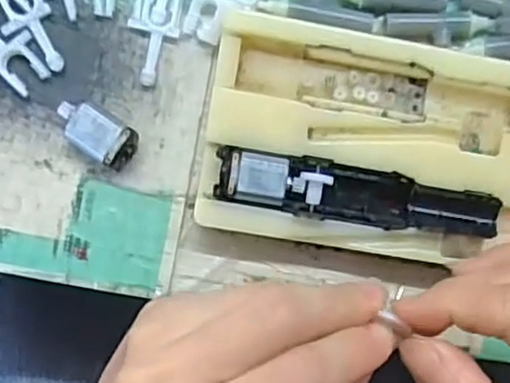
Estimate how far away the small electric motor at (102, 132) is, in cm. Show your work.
Edge pixels: (57, 107), (132, 156)
Physical size ≈ 3.7 cm
Apparent size = √((132 − 57)² + (156 − 107)²) = 90 px
Focal length ≈ 650 px
Depth = focal length × physical size ÷ apparent size = 650 × 3.7 ÷ 90 = 26.7 cm
